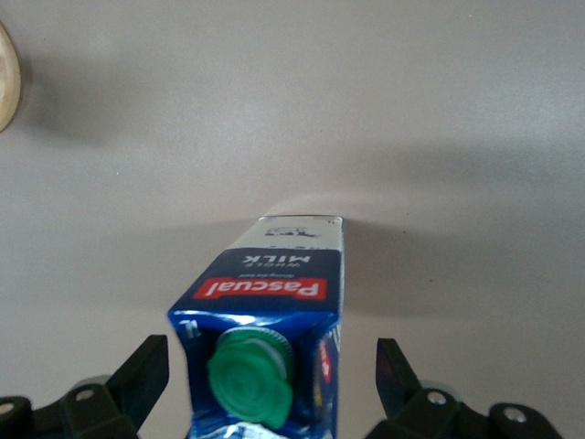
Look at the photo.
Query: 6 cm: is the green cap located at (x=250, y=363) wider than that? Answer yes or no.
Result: no
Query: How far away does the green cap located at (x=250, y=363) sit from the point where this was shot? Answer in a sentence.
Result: From where the picture was taken, the green cap located at (x=250, y=363) is about 12.6 cm away.
